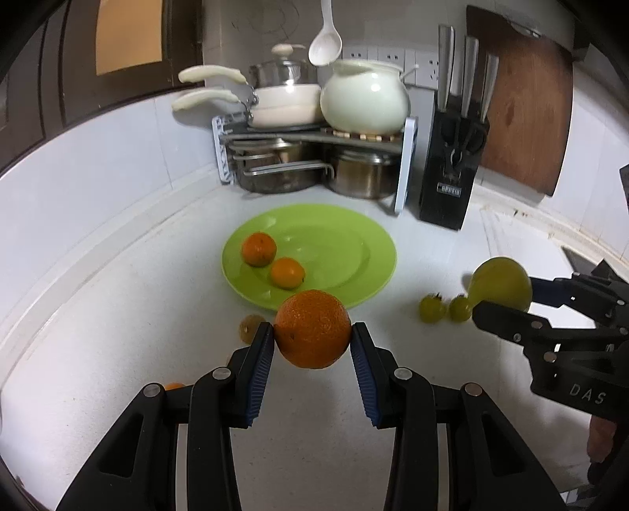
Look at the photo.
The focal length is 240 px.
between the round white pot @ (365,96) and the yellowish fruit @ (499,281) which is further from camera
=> the round white pot
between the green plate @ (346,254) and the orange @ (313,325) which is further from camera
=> the green plate
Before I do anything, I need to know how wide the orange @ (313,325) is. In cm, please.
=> 3.7cm
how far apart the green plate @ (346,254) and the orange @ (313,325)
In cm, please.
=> 21.1cm
